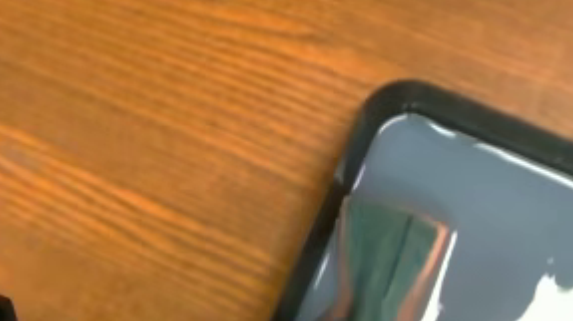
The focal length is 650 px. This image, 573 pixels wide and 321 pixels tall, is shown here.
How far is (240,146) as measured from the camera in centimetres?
35.7

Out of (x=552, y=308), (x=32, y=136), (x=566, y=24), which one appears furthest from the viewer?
(x=32, y=136)

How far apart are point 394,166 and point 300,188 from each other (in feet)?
0.17

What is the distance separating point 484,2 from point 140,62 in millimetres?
199

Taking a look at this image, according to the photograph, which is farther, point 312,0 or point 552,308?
point 312,0

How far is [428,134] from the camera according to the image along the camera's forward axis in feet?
1.11

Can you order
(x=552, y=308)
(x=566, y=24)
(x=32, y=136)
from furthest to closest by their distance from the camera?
(x=32, y=136) > (x=566, y=24) > (x=552, y=308)

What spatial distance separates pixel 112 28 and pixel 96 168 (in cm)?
8.3

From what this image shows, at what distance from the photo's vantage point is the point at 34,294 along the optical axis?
14.01 inches

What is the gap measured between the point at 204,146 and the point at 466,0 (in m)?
0.17

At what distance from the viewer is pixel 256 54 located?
0.37 meters

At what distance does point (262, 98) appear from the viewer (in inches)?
14.24

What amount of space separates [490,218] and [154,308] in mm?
177

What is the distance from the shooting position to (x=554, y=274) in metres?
0.32

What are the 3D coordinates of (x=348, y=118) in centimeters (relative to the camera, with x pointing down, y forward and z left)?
(-2.3, 35.3, -3.4)

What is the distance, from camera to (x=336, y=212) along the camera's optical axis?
0.33m

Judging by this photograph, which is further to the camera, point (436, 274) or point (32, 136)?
point (32, 136)

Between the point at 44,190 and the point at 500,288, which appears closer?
the point at 500,288

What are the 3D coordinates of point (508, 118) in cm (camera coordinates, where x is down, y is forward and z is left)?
(-2.1, 31.8, -11.2)

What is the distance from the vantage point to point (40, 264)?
1.177 ft

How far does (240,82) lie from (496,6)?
0.15 m

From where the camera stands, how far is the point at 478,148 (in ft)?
1.09

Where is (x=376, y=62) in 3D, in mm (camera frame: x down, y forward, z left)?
(-55, 357, -51)
